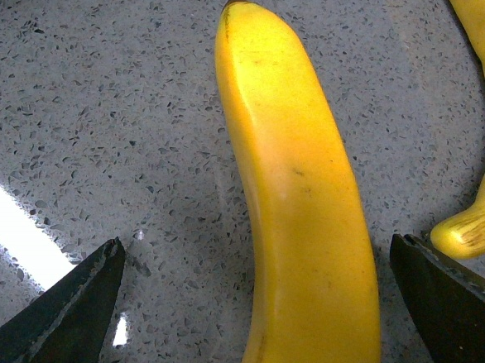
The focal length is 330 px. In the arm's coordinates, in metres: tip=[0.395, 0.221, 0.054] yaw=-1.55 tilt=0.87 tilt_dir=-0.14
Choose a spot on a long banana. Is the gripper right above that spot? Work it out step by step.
Long banana: pixel (458, 236)
Where the gripper would land: (246, 244)
Error right in the image ≈ 0.079 m
Error up in the image ≈ 0.006 m
Image right, in the arm's axes = (cos(yaw), sin(yaw)) = (cos(-1.55), sin(-1.55)) = (0.021, -1.000)
Image up, in the arm's axes = (-sin(yaw), cos(yaw)) = (1.000, 0.021)
Move = error right · image right + error up · image up = 0.079 · (0.021, -1.000) + 0.006 · (1.000, 0.021) = (0.008, -0.079) m
Target = tip + move = (0.395, 0.221) + (0.008, -0.079) = (0.403, 0.142) m
Distance to move = √(0.008² + (-0.079)²) = 0.079 m
Lined up (within 0.02 m)? 0.079 ≥ 0.02, so no
